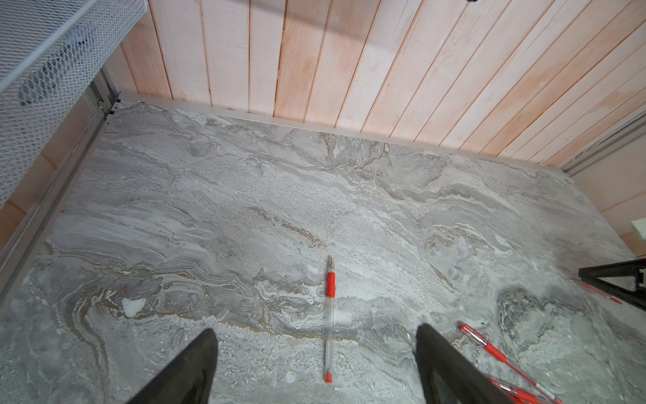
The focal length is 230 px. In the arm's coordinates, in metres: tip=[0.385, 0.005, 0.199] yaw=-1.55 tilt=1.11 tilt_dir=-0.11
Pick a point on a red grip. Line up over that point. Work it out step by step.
Red grip: at (330, 274)
Going straight down, the gripper lands at: (274, 362)
Gap right in the image: about 0.064 m
Gap up in the image: about 0.093 m
Image right, in the arm's axes = (cos(yaw), sin(yaw)) = (cos(-1.55), sin(-1.55)) = (0.021, -1.000)
Image up, in the arm's axes = (-sin(yaw), cos(yaw)) = (1.000, 0.021)
Move = gap right * image right + gap up * image up = 0.064 * (0.021, -1.000) + 0.093 * (1.000, 0.021) = (0.094, -0.062) m
New position = tip + move = (0.385, 0.005) + (0.094, -0.062) = (0.479, -0.057) m
Distance to move = sqrt(0.094^2 + (-0.062)^2) = 0.113 m
Lined up before moving (within 0.02 m)? 0.113 >= 0.02, so no
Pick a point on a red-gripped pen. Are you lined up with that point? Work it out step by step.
Red-gripped pen: at (465, 327)
Going straight down, the gripper lands at: (274, 362)
Gap right in the image: about 0.256 m
Gap up in the image: about 0.040 m
Image right, in the arm's axes = (cos(yaw), sin(yaw)) = (cos(-1.55), sin(-1.55)) = (0.021, -1.000)
Image up, in the arm's axes = (-sin(yaw), cos(yaw)) = (1.000, 0.021)
Move = gap right * image right + gap up * image up = 0.256 * (0.021, -1.000) + 0.040 * (1.000, 0.021) = (0.045, -0.255) m
New position = tip + move = (0.385, 0.005) + (0.045, -0.255) = (0.430, -0.250) m
Distance to move = sqrt(0.045^2 + (-0.255)^2) = 0.259 m
Lined up (within 0.02 m)? 0.259 >= 0.02, so no
